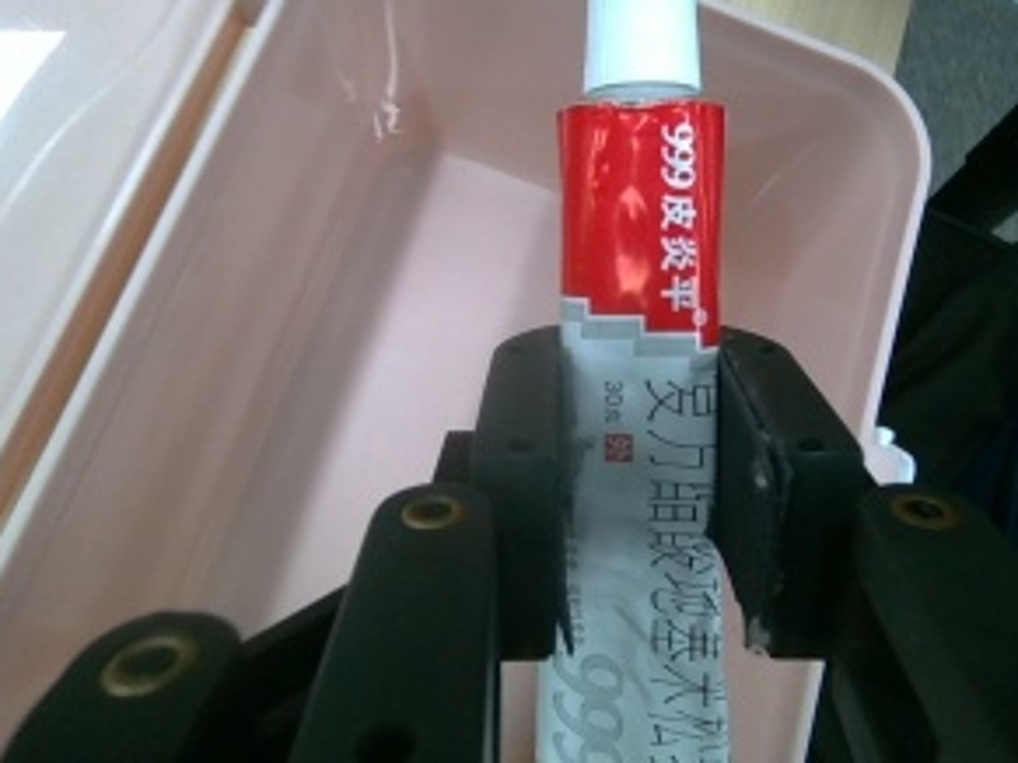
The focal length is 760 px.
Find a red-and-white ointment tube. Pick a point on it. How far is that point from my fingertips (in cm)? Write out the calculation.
Where the fingertips would meet: pixel (632, 386), depth ≈ 11.2 cm
Red-and-white ointment tube: pixel (631, 705), depth ≈ 9.6 cm
Forward = object depth − fingertip depth = 9.6 − 11.2 = -1.6 cm
Right of the fingertips ≈ -0.2 cm
Down from the fingertips ≈ 3.9 cm
Total distance = √(forward² + right² + down²) = √((-1.6)² + (-0.2)² + 3.9²) = 4.2 cm
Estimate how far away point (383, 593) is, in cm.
6.1
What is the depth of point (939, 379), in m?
0.365
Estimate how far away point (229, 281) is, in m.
0.197
